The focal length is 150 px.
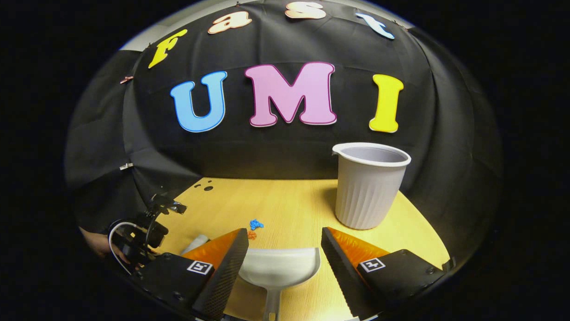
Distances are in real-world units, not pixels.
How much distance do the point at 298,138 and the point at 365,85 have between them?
0.393 m

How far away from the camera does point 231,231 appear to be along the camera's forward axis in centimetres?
39.1

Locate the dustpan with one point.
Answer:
(279, 270)

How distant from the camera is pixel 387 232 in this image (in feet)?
1.032

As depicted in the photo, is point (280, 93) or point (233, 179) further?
point (233, 179)

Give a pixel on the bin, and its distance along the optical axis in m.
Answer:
[369, 186], 0.301 m

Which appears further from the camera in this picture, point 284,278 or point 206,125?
point 206,125

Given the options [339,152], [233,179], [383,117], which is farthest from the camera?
[233,179]

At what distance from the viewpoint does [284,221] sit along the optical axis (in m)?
0.437

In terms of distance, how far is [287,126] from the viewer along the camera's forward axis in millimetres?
580

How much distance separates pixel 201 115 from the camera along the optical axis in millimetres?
570

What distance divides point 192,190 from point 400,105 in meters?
1.090

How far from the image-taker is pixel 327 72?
1.526ft

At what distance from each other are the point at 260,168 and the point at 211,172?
0.271 m

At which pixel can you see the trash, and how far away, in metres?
(255, 224), 0.417 metres

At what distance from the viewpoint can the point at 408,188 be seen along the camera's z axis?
0.599 meters

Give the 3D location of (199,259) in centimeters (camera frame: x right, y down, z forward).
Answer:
(-6.2, 8.1, 7.1)

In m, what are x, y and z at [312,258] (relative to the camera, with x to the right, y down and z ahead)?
(0.066, 0.261, 0.271)

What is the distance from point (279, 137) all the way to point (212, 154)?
339 millimetres

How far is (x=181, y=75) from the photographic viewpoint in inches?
18.78
